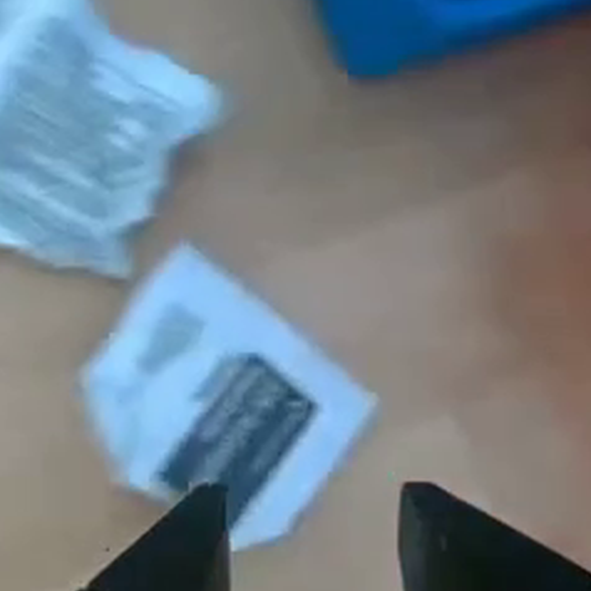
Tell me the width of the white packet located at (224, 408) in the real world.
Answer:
5.5 centimeters
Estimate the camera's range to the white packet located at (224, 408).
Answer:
17.0 centimeters
